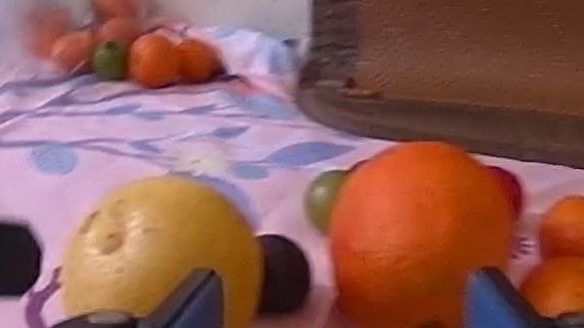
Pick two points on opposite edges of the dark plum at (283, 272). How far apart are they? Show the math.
Actual span ~ 2.8 cm
Edge pixels: (283, 316), (284, 237)
Span in the image = sqrt((284 - 283)**2 + (316 - 237)**2) = 79 px
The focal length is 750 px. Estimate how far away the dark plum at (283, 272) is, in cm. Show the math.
Distance = focal length * actual span / span in the image = 750 * 2.8 / 79 = 26.6 cm
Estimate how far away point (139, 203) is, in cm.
21.3
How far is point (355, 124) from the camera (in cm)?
44.2
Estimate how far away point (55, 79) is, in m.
0.493
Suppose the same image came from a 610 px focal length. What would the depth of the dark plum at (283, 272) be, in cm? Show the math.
Distance = focal length * actual span / span in the image = 610 * 2.8 / 79 = 21.6 cm
